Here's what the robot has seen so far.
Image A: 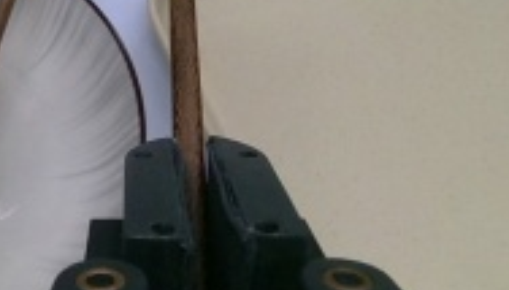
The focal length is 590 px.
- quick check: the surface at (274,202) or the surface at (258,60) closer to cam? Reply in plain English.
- Looks like the surface at (274,202).
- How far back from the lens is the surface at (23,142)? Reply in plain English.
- Roughly 18 cm.
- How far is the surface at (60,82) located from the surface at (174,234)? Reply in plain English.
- About 13 cm.
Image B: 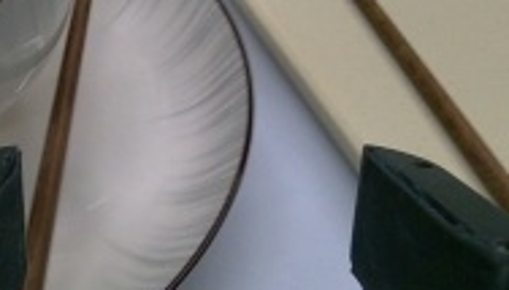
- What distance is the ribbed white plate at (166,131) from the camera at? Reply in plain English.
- Roughly 18 cm from the viewpoint.
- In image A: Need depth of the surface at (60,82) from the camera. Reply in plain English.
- Roughly 18 cm from the viewpoint.
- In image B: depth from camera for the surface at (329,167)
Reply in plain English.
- 19 cm or so.
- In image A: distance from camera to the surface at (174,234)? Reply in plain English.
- That's 8 cm.
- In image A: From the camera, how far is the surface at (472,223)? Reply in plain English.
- About 19 cm from the camera.
